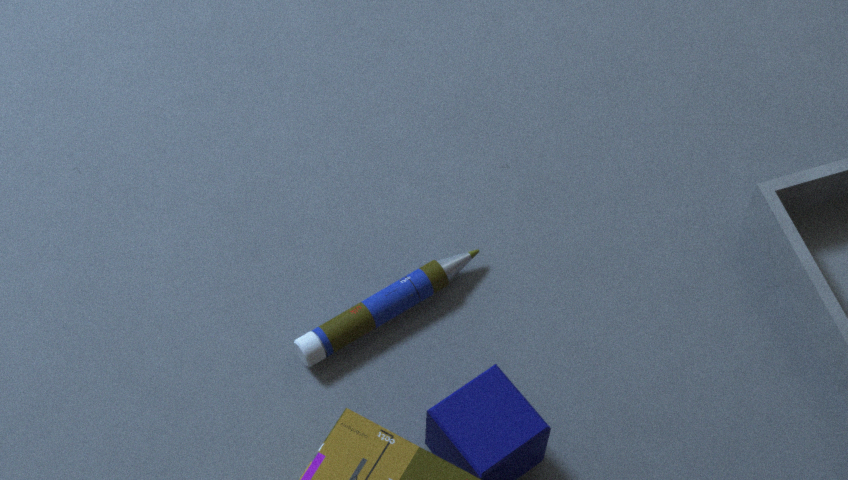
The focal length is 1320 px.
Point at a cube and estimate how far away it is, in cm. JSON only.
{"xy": [488, 429], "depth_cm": 58.6}
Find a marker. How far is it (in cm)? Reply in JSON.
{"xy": [379, 308], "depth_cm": 64.6}
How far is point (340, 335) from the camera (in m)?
0.639
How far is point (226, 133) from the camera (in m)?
0.717
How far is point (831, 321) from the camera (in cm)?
63.1
